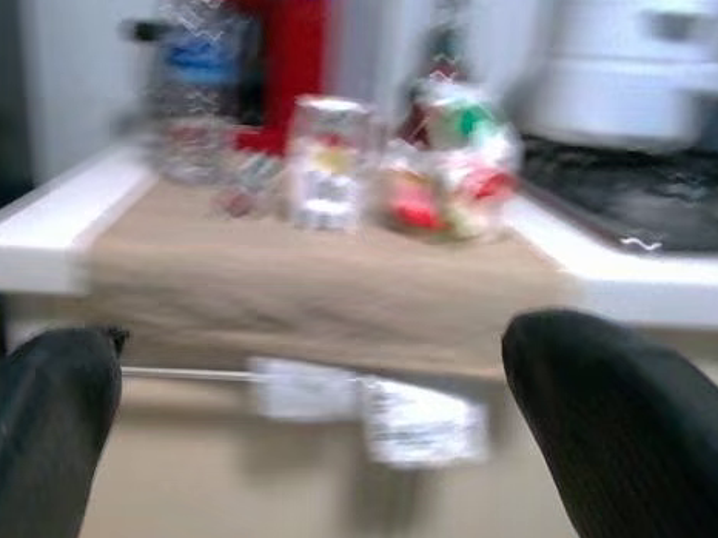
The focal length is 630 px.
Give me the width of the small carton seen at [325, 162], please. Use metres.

I'd put it at 0.065m.

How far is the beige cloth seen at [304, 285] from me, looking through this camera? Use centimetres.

Around 43.7cm.

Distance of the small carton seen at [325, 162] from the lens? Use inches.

It's roughly 19.1in from the lens.

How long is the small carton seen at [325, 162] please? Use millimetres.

Estimated 104mm.

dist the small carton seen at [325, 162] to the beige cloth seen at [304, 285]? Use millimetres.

Estimated: 107mm.

